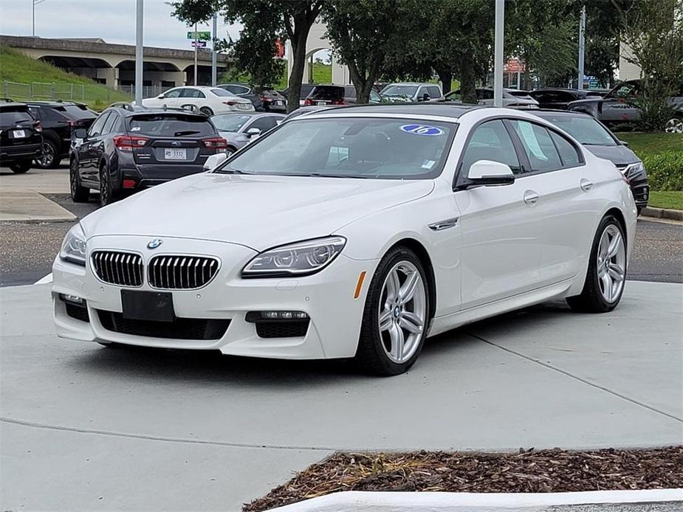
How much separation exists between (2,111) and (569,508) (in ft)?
81.9

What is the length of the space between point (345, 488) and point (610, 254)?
484 cm

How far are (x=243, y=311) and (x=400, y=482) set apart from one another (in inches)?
70.7

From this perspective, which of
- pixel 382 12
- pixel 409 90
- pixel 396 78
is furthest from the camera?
pixel 396 78

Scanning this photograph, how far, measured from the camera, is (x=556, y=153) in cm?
843

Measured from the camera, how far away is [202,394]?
601 cm

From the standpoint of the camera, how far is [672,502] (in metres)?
4.08

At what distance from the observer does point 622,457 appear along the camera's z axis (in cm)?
482

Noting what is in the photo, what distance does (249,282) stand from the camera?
589 cm

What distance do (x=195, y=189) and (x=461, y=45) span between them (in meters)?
25.3

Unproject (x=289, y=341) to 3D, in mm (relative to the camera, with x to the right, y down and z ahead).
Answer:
(-268, 446, 5980)

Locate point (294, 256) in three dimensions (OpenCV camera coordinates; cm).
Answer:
(-24, 0, 594)

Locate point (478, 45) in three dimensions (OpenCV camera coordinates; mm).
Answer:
(3719, -5739, 31406)

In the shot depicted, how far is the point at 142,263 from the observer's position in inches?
239

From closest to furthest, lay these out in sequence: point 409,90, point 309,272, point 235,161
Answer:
point 309,272 < point 235,161 < point 409,90

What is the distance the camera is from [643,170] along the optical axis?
17.0m

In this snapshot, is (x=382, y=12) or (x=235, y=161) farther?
(x=382, y=12)

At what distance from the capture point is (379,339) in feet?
20.5

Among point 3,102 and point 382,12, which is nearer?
point 3,102

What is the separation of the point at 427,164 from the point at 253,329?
70.8 inches

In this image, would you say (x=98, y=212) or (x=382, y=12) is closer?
(x=98, y=212)

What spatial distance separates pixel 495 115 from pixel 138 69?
20164mm

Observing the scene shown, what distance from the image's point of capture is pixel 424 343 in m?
6.99
